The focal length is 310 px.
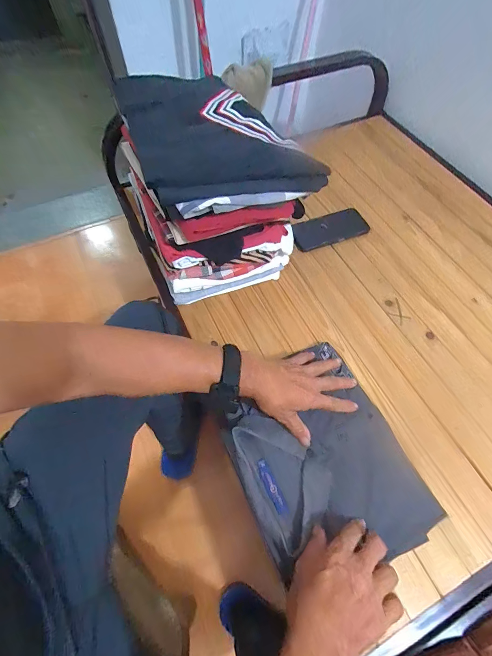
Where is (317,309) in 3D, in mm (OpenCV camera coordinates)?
(136, -35, 588)

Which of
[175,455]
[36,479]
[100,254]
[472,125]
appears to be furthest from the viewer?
[472,125]

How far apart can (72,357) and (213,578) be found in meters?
0.672

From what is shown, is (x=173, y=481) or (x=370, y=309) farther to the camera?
(x=173, y=481)

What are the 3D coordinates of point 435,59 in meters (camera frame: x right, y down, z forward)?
(0.792, -1.122, 1.296)

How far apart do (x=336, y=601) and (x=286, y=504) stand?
12.1 cm

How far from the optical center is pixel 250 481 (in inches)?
16.79

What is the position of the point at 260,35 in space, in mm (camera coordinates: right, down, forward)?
(48, -965, 1025)

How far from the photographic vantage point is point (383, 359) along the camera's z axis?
542 millimetres

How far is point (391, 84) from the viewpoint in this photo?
1.336 m

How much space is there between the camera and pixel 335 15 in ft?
3.512

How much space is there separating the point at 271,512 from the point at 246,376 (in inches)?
7.55

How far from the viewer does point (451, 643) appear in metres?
0.365

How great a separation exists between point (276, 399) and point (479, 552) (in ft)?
1.102

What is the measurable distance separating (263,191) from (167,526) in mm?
765

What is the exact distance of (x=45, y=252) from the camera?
1.122 meters

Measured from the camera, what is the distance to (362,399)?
0.479 metres

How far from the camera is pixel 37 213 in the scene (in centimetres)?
129.9

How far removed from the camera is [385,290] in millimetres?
603

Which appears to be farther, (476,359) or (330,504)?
(476,359)

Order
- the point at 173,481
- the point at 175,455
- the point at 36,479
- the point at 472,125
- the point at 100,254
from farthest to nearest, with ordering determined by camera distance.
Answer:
the point at 472,125 → the point at 100,254 → the point at 173,481 → the point at 175,455 → the point at 36,479

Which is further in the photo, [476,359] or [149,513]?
[149,513]

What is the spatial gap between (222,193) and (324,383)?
311mm
